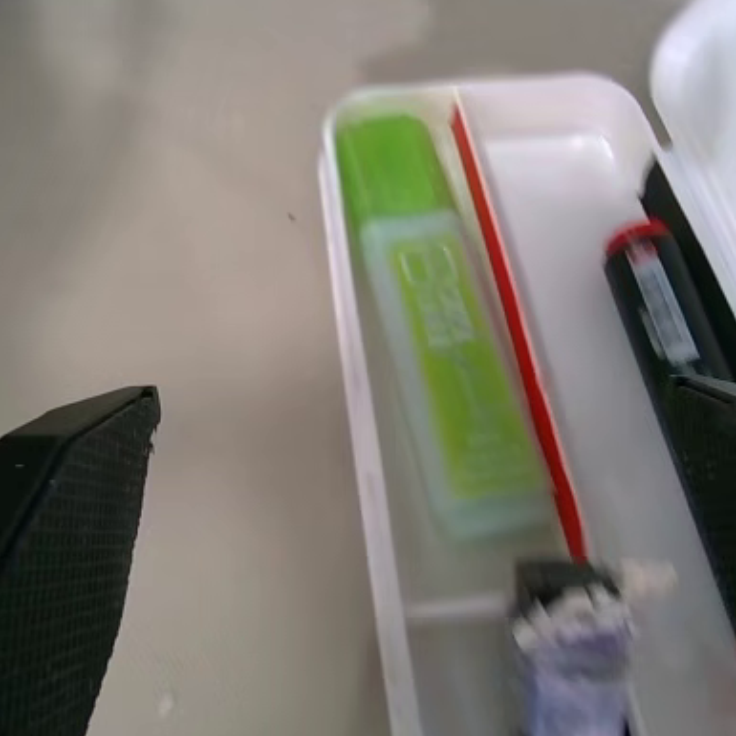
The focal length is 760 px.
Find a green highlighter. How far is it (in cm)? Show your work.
Location: (463, 400)
Opposite edges: (387, 341), (487, 309)
Apparent span = √((487 − 387)² + (341 − 309)²) = 105 px
Physical span ≈ 2.4 cm
Depth = focal length × physical span ÷ apparent span = 760 × 2.4 ÷ 105 = 17.4 cm
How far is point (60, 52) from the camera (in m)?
0.238
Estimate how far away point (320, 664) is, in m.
0.148
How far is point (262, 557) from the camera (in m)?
0.159
